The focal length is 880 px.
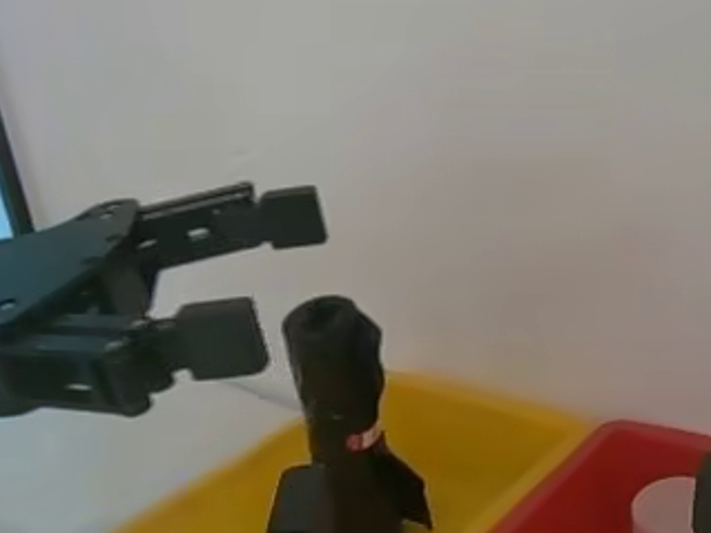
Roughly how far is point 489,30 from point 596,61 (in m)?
0.07

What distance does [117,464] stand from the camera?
68.9 centimetres

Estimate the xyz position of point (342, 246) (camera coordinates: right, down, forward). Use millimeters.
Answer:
(-8, -14, 632)

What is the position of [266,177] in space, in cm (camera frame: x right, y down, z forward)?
(-6.4, -6.6, 67.0)

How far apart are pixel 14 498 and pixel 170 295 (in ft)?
0.74

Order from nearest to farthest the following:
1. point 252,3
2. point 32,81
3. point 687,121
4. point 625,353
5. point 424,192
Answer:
point 687,121, point 625,353, point 424,192, point 252,3, point 32,81

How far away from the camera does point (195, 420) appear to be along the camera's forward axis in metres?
0.73

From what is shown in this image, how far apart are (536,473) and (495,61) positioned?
0.23 m

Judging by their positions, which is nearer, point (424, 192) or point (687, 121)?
point (687, 121)

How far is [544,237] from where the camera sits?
19.79 inches

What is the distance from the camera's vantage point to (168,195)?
772 millimetres

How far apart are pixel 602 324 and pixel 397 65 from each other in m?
0.20

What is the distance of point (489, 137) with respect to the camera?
0.51 m

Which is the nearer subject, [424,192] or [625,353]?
[625,353]

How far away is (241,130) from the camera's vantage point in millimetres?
671

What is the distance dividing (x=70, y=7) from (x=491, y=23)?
442mm

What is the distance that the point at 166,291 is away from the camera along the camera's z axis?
0.83 metres

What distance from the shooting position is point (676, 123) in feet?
1.37

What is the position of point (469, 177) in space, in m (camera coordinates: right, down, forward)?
(0.069, -0.054, 0.528)

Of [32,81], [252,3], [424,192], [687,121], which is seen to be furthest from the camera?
[32,81]

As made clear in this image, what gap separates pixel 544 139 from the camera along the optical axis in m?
0.48

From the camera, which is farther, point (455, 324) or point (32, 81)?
point (32, 81)

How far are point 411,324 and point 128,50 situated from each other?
0.33 meters
